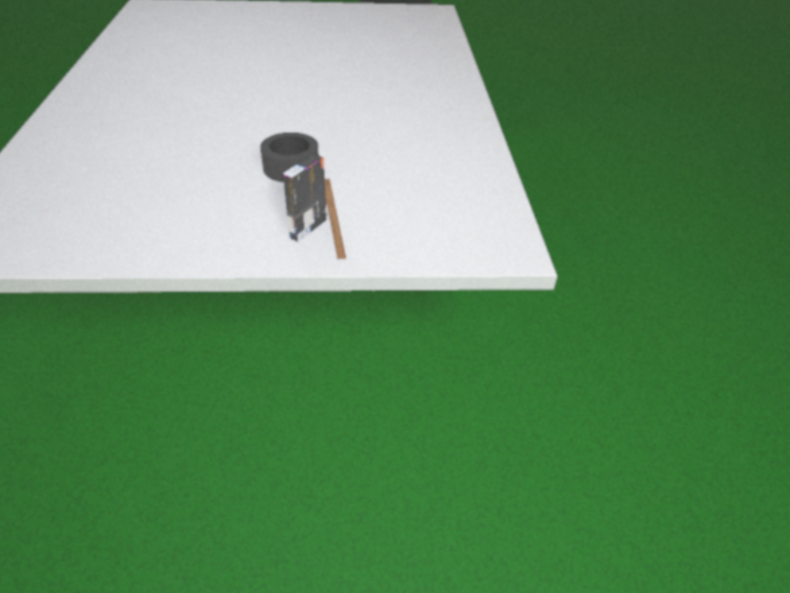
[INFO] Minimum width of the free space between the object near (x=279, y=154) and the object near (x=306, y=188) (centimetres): 12.1
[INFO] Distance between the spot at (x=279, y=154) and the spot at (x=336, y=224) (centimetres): 25.2
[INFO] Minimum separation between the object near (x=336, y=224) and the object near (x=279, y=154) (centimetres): 2.2
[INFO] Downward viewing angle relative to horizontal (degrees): 41
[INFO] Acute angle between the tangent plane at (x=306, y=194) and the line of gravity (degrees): 0
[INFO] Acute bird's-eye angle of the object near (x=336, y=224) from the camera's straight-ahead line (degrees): 12
